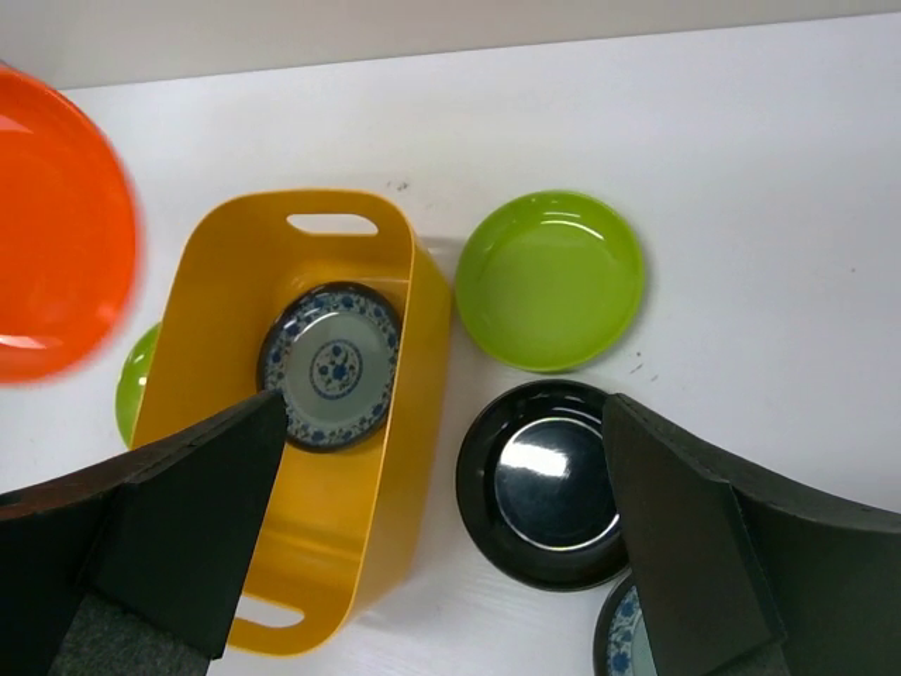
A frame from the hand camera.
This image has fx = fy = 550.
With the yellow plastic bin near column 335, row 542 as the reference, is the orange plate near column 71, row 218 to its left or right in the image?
left
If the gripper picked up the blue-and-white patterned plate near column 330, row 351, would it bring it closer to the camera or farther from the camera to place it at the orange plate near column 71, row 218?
closer
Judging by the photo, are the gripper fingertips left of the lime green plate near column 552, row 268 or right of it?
left
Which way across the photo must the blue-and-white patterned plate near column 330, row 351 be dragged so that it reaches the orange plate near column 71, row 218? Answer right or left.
left
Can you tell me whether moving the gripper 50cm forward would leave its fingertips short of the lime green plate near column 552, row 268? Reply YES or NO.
NO.
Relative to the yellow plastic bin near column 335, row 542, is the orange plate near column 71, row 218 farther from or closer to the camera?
closer
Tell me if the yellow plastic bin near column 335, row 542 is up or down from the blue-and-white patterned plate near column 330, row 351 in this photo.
down
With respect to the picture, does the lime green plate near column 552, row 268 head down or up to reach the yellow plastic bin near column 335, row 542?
down
